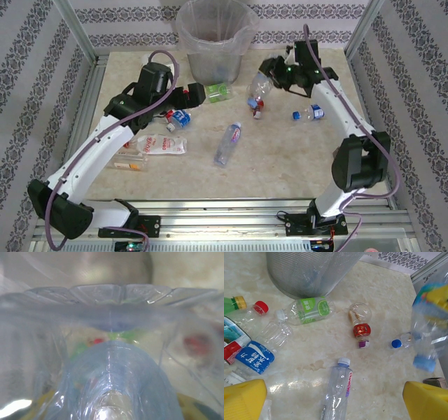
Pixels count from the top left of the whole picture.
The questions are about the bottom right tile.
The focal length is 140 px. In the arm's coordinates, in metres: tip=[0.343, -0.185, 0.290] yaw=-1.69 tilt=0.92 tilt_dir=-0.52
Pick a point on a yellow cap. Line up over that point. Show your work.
Yellow cap: at (240, 302)
Going straight down, the gripper lands at: (281, 389)
Offset right in the image ≈ -0.115 m
Offset up in the image ≈ 0.176 m
Image right, in the arm's axes = (cos(yaw), sin(yaw)) = (cos(-1.69), sin(-1.69)) = (-0.119, -0.993)
Image up, in the arm's axes = (-sin(yaw), cos(yaw)) = (0.993, -0.119)
Move = offset right · image right + offset up · image up = -0.115 · (-0.119, -0.993) + 0.176 · (0.993, -0.119) = (0.188, 0.093) m
Target = tip + move = (0.343, -0.185) + (0.188, 0.093) = (0.531, -0.092) m
Distance to move = √(0.188² + 0.093²) = 0.210 m
Lined up before the move (within 0.02 m)? 0.210 ≥ 0.02, so no
